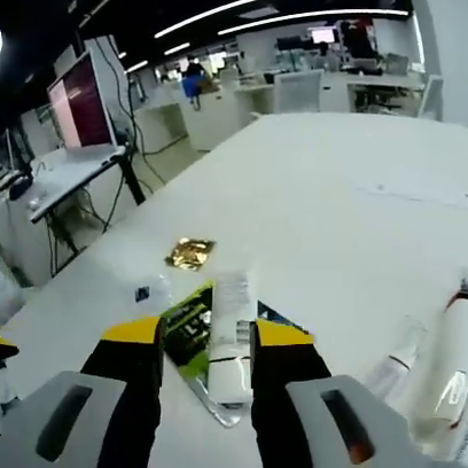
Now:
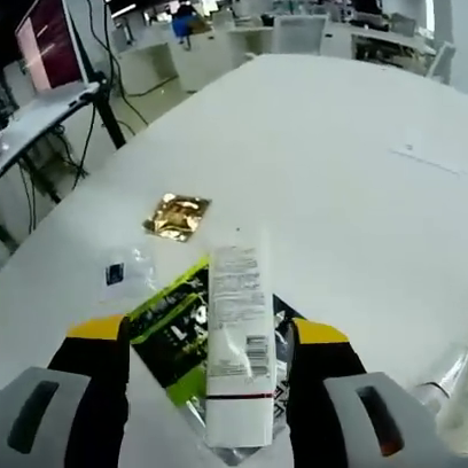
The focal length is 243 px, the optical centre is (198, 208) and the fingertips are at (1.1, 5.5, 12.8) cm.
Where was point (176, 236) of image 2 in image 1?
[189, 267]
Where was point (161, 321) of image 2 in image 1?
[177, 323]
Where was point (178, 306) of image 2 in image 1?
[190, 313]
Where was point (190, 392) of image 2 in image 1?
[197, 370]
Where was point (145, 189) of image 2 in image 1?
[163, 234]
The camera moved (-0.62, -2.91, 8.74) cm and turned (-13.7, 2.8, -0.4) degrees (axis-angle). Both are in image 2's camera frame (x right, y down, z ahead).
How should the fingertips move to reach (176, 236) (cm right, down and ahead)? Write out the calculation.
Match in image 1: (189, 267)
Lens distortion: small
Without the rotation = (189, 267) rotated by (13.7, -2.8, 0.4) degrees = (177, 208)
Disparity in y = 208 - 236 = -28 px
Pixels from centre = 208 - 208 = 0 px
Depth = (focal length · move down - pixels from centre · move ahead) / disparity = (243 · (-2.91) - 0 · 8.74) / (-28) = (-707.13 - 0) / (-28) = -707.13 / (-28) = 25.3 cm
Right of the camera = (x - centre x) · depth / focal length = (176 - 198) · 25.3 / 243 = -2.3 cm
Down from the camera = (y - centre y) · depth / focal length = (236 - 208) · 25.3 / 243 = 2.9 cm
Offset = (right, down, depth) - fingertips = (-2.3, 2.9, 25.3) - (1.1, 5.5, 12.8) = (-3.4, -2.6, 12.5) cm
Between the fingers? no
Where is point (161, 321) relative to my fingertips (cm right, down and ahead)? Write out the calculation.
Match in image 1: (177, 323)
Lens distortion: large, but it has little effect on this depth
Without the rotation = (177, 323) rotated by (13.7, -2.8, 0.4) degrees = (166, 258)
Disparity in y = 258 - 321 = -63 px
Pixels from centre = 258 - 208 = 50 px
Depth = (focal length · move down - pixels from centre · move ahead) / disparity = (243 · (-2.91) - 50 · 8.74) / (-63) = (-707.13 - 437) / (-63) = -1144.13 / (-63) = 18.2 cm
Right of the camera ≈ -3.0 cm
Down from the camera ≈ 9.3 cm
Offset = (right, down, depth) - fingertips = (-3.0, 9.3, 18.2) - (1.1, 5.5, 12.8) = (-4.1, 3.8, 5.4) cm
Between the fingers? no
